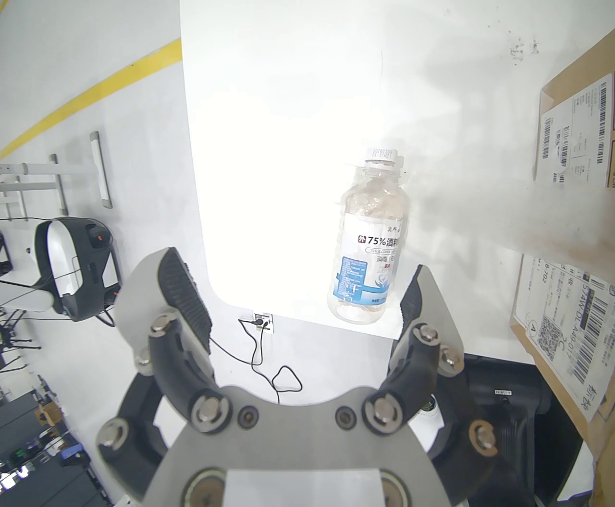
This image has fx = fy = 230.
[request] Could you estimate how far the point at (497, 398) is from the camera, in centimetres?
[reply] Approximately 57.5 centimetres.
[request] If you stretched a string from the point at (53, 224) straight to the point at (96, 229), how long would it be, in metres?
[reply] roughly 0.226 metres
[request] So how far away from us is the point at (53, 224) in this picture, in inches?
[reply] About 50.6 inches from the camera.
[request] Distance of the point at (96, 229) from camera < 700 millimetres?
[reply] no
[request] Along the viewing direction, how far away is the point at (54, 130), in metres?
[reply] Somewhere near 1.566 metres.
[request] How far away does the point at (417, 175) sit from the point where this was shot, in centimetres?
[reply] That's 24.0 centimetres.
